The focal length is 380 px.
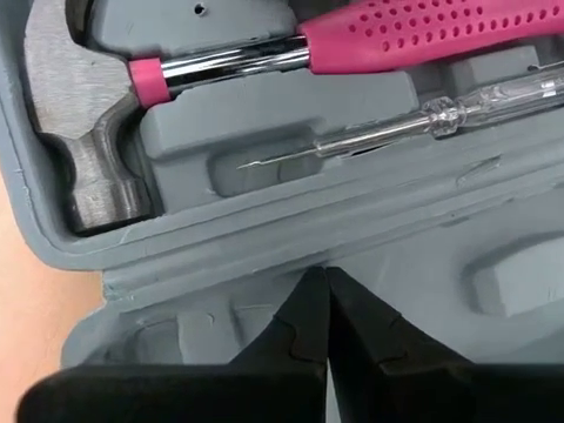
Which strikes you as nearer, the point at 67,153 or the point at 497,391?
the point at 497,391

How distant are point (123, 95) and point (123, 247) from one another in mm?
40

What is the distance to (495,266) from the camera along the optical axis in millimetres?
122

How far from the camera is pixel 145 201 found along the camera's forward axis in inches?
4.12

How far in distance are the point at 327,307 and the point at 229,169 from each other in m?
0.053

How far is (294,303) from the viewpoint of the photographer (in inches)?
3.02

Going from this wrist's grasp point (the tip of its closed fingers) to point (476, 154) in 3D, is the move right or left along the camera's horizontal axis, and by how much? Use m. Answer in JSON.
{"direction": "right", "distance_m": 0.043}

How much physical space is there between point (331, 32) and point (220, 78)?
3.3 centimetres

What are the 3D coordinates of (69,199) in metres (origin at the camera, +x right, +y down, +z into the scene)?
(-0.056, -0.003, 0.102)

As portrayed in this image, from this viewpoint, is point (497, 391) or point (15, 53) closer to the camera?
point (497, 391)

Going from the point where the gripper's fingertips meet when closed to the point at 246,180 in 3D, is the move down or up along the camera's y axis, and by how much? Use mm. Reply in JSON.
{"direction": "up", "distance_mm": 29}

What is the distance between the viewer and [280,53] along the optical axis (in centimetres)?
10.5

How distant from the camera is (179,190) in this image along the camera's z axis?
0.106 metres

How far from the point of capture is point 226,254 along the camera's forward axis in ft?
0.340

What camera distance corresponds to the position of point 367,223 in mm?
107

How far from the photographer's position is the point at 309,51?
0.105 m

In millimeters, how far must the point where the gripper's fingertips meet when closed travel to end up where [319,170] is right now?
32

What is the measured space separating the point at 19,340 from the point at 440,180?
4.92 inches

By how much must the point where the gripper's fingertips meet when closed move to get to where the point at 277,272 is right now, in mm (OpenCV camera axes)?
(-15, -3, 2)

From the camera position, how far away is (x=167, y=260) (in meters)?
0.102

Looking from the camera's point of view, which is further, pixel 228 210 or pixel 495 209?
pixel 495 209

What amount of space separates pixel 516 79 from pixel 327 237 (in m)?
0.077

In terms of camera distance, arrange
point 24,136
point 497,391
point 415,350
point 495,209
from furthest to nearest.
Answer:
1. point 495,209
2. point 24,136
3. point 415,350
4. point 497,391

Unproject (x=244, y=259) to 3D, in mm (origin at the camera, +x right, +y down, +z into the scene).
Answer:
(-10, 13, 104)

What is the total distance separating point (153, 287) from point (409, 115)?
8.5 cm

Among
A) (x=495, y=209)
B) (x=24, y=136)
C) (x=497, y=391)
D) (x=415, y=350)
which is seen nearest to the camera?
(x=497, y=391)

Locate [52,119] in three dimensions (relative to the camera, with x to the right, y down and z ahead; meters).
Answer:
(-0.059, -0.024, 0.100)
